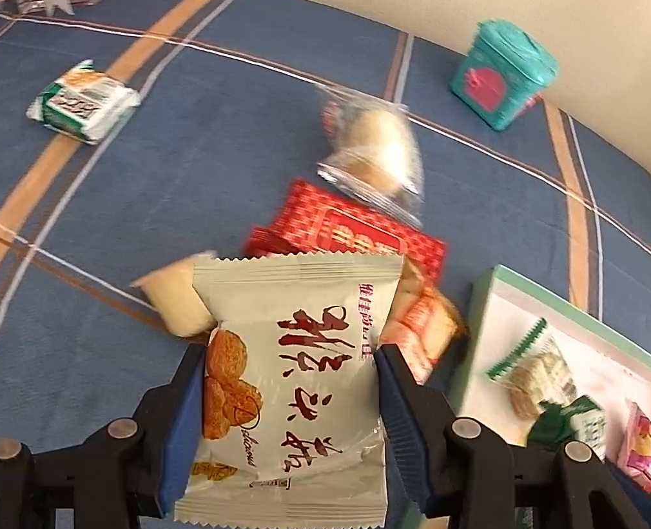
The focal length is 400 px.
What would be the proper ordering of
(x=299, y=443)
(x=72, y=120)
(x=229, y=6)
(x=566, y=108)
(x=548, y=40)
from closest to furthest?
1. (x=299, y=443)
2. (x=72, y=120)
3. (x=229, y=6)
4. (x=548, y=40)
5. (x=566, y=108)

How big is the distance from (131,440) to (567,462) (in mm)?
92

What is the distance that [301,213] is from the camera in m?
0.248

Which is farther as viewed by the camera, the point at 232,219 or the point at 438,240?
the point at 438,240

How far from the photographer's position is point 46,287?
196 mm

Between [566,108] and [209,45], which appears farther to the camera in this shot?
[566,108]

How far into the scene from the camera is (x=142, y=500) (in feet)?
0.200

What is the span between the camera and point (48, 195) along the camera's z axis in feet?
0.718

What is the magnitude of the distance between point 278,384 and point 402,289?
13.1 cm

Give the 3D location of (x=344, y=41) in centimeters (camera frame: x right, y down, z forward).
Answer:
(2.3, -22.3, 35.4)

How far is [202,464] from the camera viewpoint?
104 millimetres

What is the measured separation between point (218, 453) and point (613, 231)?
429 mm

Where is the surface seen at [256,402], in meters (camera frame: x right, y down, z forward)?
(-0.018, 0.038, 0.102)

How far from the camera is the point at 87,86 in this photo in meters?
0.234

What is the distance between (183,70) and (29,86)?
14.5cm

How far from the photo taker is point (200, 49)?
30.5 centimetres

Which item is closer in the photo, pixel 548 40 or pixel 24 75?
pixel 24 75

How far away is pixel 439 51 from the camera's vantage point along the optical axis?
0.395 m

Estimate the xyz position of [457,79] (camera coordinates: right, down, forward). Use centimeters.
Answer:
(13.6, -18.3, 35.1)

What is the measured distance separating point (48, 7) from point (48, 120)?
16.9 centimetres

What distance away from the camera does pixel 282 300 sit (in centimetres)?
11.0

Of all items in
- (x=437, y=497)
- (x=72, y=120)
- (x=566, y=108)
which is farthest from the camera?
(x=566, y=108)

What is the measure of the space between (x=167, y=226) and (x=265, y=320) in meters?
0.156
